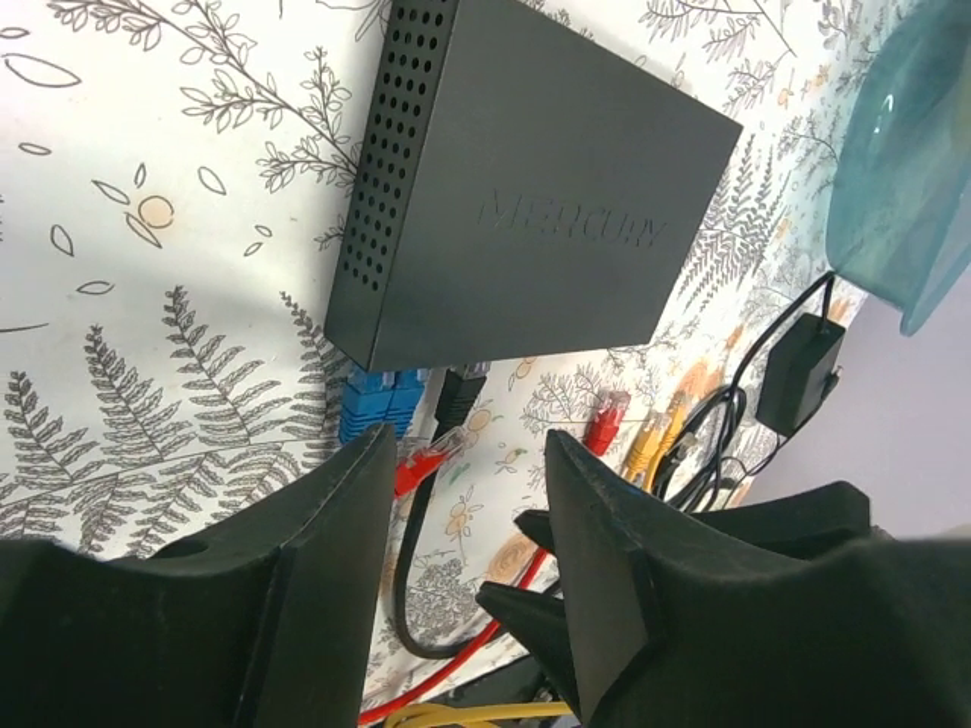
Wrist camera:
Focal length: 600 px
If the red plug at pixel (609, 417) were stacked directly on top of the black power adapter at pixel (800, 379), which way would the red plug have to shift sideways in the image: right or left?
right
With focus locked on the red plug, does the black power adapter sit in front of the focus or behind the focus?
behind the focus
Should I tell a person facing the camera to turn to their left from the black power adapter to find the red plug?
no
